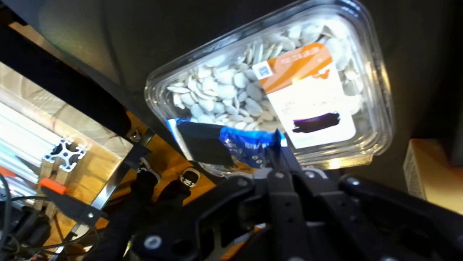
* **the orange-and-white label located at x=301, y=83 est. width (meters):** 0.050
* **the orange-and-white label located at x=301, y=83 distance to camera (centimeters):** 18.3
